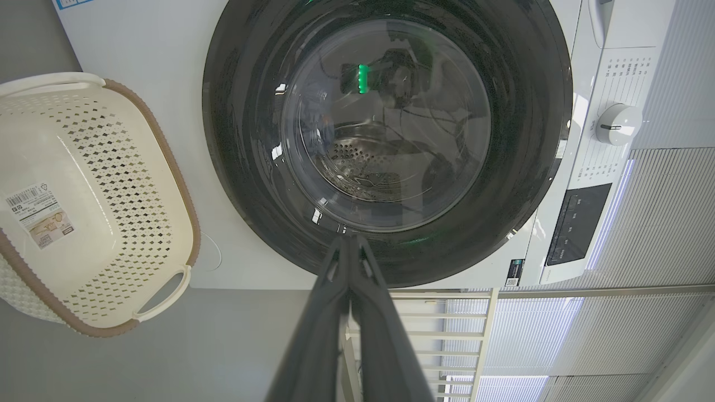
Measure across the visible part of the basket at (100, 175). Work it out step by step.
Real size ≈ 28.6 cm
Endpoints: (100, 77), (100, 336)
Apparent size = 336 − 77 = 259 px
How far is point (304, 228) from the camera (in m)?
0.410
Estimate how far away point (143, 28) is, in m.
0.327
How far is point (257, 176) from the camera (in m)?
0.375
